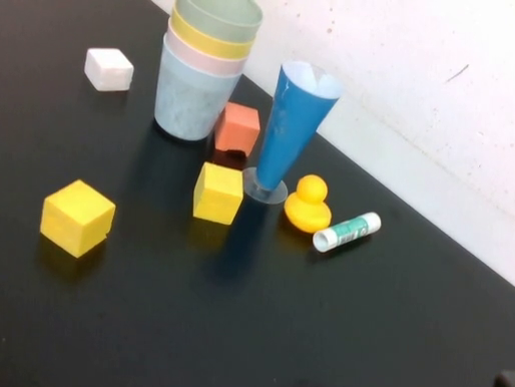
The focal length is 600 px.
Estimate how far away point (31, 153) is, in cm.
51.6
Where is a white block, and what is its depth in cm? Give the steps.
Location: (108, 67)
Edge pixels: (84, 69), (133, 69)
Apparent size = 133 - 84 = 49 px
Physical size ≈ 4.8 cm
Depth = focal length × physical size / apparent size = 600 × 4.8 / 49 = 58.8 cm
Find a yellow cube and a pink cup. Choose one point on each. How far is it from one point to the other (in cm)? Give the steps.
Yellow cube: pixel (77, 215), depth ≈ 44.3 cm
Pink cup: pixel (214, 65), depth ≈ 54.4 cm
Difference in the image plane ≈ 16.5 cm
Depth difference = 54.4 - 44.3 = 10.1 cm
Total distance = √(difference in the image plane² + depth difference²) = √(16.5² + 10.1²) = 19.3 cm
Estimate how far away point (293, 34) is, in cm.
72.6
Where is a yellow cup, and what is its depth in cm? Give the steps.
Location: (210, 45)
Edge pixels: (172, 22), (247, 54)
Apparent size = √((247 - 172)² + (54 - 22)²) = 82 px
Physical size ≈ 7.1 cm
Depth = focal length × physical size / apparent size = 600 × 7.1 / 82 = 52.0 cm
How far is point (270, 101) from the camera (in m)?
0.756
